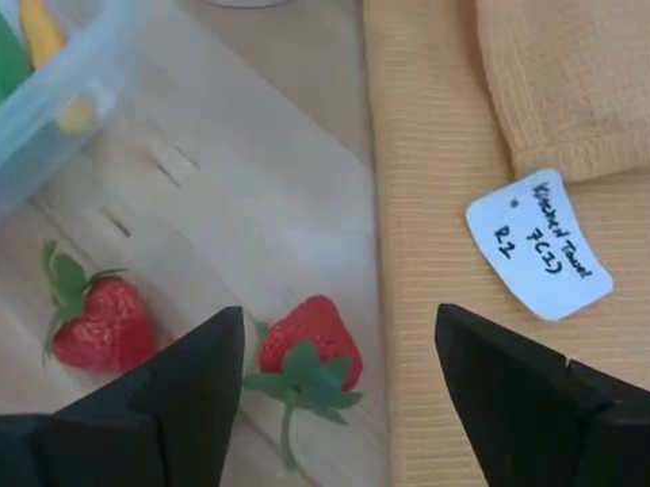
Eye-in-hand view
Between the strawberry at (100, 342) and the image centre, which has the larger pixel x-coordinate, the object or the centre? Answer: the centre
From the camera's view, the white tag at (522, 221) is on which side of the strawberry at (100, 342): right or left? Answer: right
